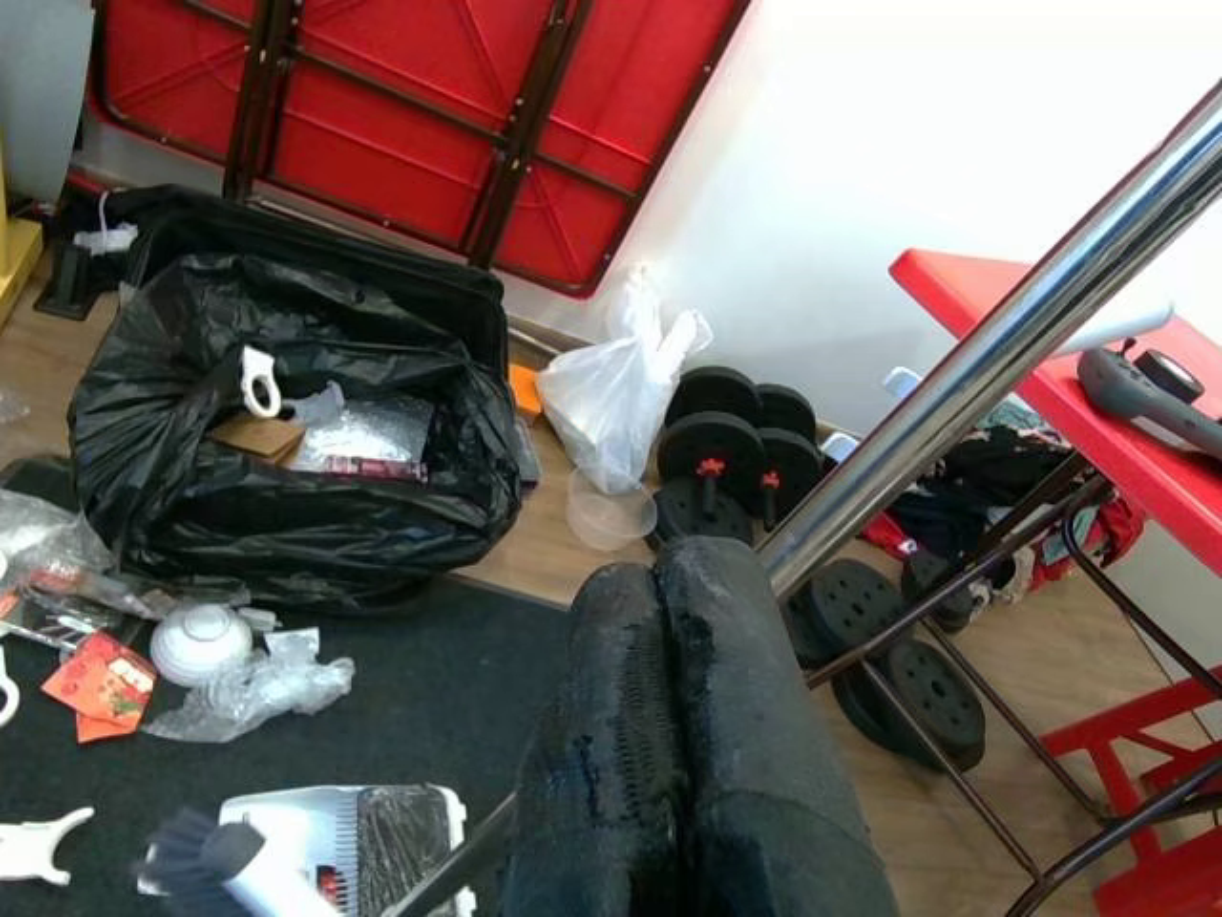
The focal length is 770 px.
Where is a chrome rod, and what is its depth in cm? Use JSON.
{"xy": [991, 352], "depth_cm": 15.9}
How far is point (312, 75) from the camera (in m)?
1.074
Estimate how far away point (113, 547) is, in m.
0.751
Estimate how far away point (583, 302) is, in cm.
140.4
